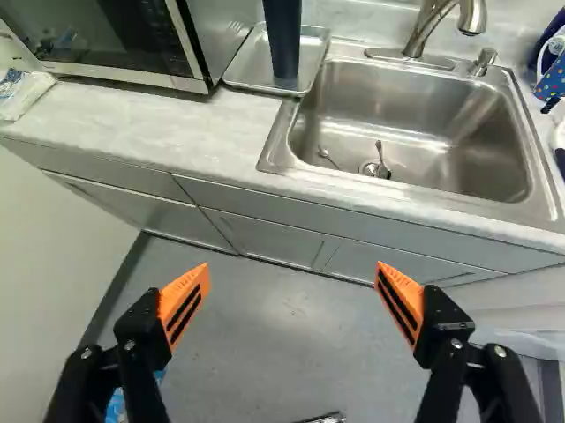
Which is farther out, the cup at <284, 40> or the metal tray at <250, 65>? Answer in JSON.
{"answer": "metal tray"}
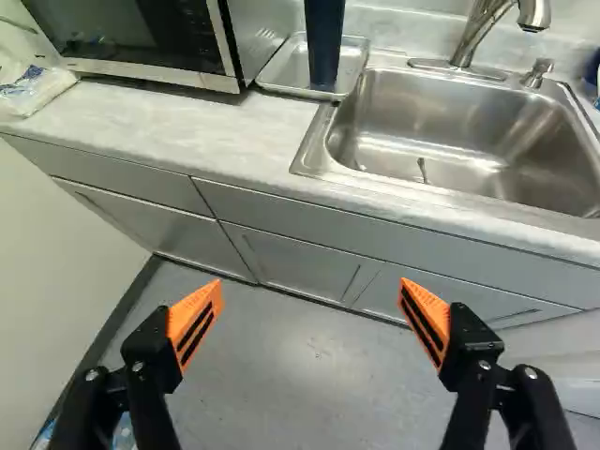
Which is farther out, the steel sink at <431, 130> or the point at <91, 176>? Answer in JSON.
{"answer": "steel sink at <431, 130>"}
